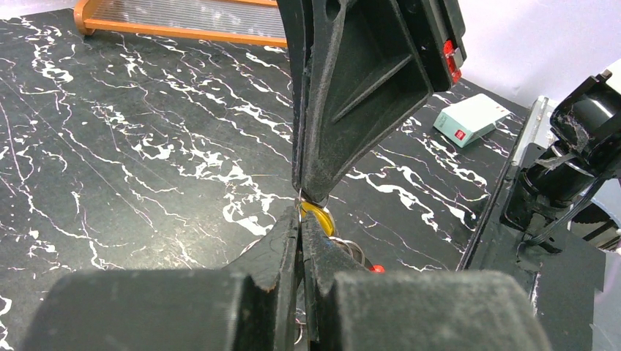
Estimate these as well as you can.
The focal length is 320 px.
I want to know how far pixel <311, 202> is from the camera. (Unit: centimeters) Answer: around 14.8 cm
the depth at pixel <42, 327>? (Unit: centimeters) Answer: around 3.0 cm
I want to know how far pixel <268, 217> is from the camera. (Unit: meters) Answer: around 0.317 m
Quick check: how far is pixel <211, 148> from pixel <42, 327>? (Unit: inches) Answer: around 13.8 in
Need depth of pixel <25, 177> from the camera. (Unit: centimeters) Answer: around 29.7 cm
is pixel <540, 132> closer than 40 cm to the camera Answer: no
